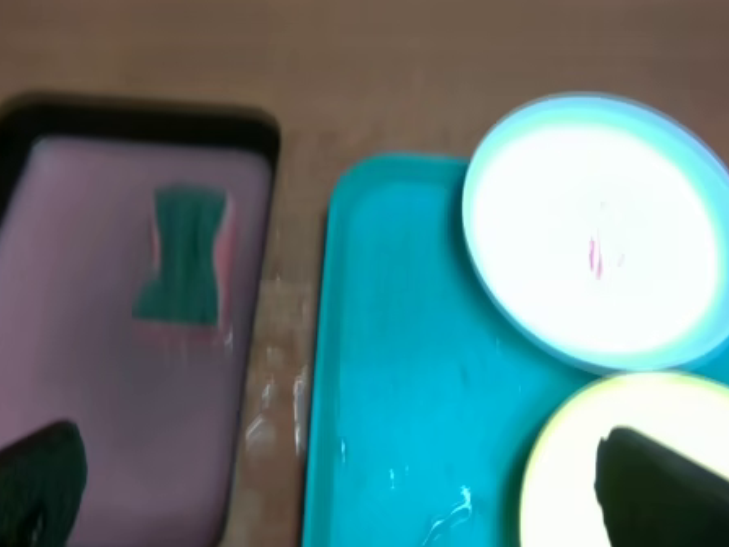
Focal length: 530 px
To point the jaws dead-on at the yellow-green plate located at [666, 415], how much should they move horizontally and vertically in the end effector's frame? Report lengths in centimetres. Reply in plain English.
It's 18.2 centimetres right and 13.3 centimetres down in the gripper's frame.
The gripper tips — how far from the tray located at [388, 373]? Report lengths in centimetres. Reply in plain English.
Something like 21.5 centimetres.
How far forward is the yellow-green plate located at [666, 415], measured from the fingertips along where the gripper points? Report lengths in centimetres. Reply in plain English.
Approx. 15.4 centimetres.
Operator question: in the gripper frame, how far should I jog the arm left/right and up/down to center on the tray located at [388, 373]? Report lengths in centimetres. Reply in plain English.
The in-plane displacement from the gripper axis to the tray located at [388, 373] amounts to 2.8 centimetres right and 12.1 centimetres down.
